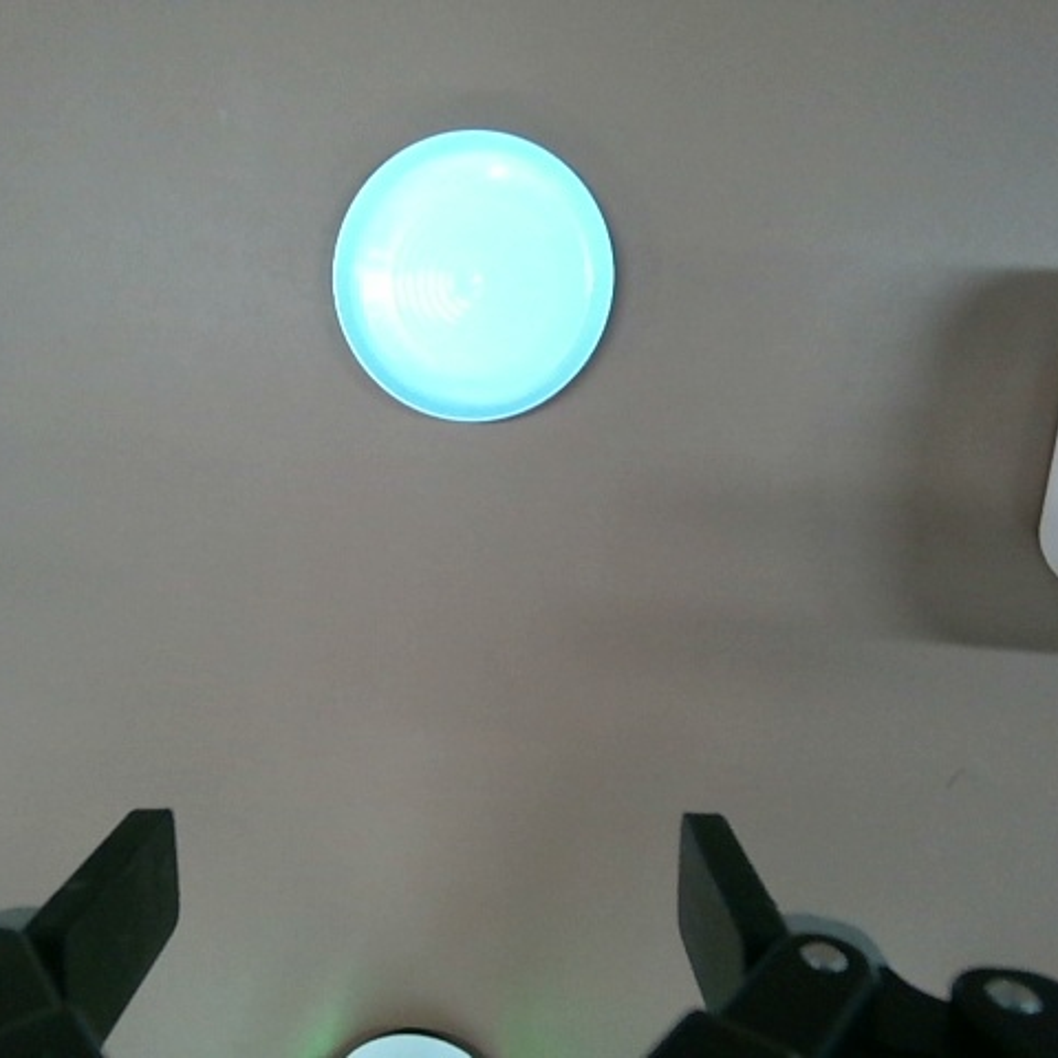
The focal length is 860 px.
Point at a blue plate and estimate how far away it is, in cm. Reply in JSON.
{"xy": [470, 263], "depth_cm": 56.8}
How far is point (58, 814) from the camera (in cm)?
68.2
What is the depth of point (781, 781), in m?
0.637
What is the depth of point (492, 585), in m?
0.622
